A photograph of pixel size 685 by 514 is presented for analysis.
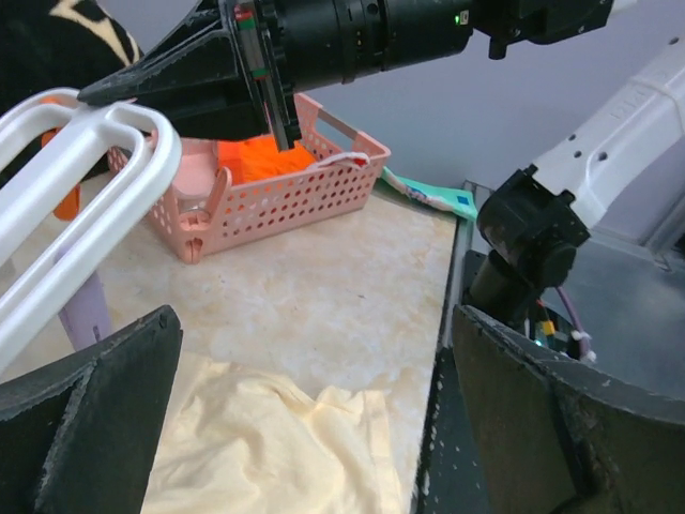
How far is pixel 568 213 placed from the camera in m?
0.395

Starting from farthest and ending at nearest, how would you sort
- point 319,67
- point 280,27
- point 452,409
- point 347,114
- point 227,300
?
1. point 347,114
2. point 227,300
3. point 452,409
4. point 319,67
5. point 280,27

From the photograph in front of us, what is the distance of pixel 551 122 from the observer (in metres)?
0.688

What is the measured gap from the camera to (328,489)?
30.4 cm

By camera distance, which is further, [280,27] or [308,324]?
[308,324]

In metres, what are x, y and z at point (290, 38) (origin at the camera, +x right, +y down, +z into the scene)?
(-0.026, -0.108, 0.225)

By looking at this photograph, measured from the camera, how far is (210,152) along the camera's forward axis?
623mm

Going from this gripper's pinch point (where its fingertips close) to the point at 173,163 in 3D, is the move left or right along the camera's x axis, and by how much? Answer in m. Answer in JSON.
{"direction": "left", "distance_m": 0.059}

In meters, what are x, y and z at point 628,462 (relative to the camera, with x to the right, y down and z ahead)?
(0.040, 0.029, 0.067)

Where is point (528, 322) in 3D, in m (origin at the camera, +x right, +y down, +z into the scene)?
(0.199, 0.071, 0.509)

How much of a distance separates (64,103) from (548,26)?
0.260 meters

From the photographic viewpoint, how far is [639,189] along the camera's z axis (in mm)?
692

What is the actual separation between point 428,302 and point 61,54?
453 mm

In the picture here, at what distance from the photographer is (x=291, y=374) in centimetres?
38.2

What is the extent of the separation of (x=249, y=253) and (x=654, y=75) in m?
0.392

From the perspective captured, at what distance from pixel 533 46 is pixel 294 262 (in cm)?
45.0

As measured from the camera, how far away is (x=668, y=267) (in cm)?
69.6

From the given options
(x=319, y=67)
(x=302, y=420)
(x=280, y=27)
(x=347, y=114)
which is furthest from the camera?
(x=347, y=114)

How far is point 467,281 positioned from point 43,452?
0.508 meters

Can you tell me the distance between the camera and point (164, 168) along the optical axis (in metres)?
0.179

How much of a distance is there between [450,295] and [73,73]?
461 mm

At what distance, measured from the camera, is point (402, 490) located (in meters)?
0.328

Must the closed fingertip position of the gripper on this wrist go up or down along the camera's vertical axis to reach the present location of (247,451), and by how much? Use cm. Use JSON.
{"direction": "down", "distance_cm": 11.1}

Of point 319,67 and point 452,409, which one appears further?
point 452,409

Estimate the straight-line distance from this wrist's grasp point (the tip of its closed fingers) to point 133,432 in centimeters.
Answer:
6.3

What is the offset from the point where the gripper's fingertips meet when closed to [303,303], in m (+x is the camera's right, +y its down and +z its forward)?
(-0.030, 0.026, 0.303)

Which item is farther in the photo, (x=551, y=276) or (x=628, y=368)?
(x=628, y=368)
